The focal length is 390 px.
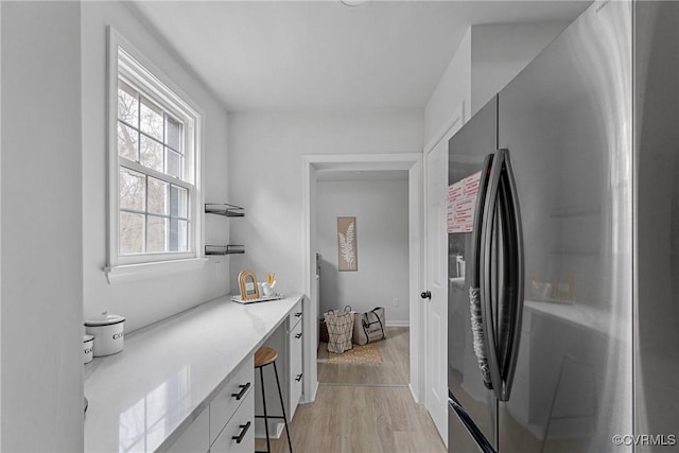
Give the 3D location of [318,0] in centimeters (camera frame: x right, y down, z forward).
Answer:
(-9, -102, 175)

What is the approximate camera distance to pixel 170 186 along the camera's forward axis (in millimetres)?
2439

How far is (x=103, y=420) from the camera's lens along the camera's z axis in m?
1.03

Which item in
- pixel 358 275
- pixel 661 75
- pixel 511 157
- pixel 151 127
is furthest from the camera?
pixel 358 275

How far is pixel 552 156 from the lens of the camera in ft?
2.57

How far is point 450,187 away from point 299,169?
195cm

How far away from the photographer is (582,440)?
0.68 metres

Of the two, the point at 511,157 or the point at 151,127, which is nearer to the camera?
the point at 511,157

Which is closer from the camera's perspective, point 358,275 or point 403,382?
point 403,382

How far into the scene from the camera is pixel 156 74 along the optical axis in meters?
2.11

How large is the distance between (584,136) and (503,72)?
4.88 feet

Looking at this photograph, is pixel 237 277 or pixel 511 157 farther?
pixel 237 277

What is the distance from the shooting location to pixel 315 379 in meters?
3.32

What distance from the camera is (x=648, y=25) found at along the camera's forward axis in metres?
0.58

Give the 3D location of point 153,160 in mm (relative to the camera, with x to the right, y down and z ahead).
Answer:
(-1075, -380, 2252)

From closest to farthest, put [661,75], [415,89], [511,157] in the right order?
[661,75] → [511,157] → [415,89]

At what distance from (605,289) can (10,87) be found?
81 cm

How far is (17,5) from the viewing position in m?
0.34

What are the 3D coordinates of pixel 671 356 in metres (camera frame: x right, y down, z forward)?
(0.48, 0.19, 0.57)

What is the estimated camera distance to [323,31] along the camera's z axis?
2025 mm

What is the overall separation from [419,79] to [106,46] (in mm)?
1835

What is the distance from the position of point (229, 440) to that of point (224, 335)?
1.74ft

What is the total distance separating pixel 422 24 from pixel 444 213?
1.14 m
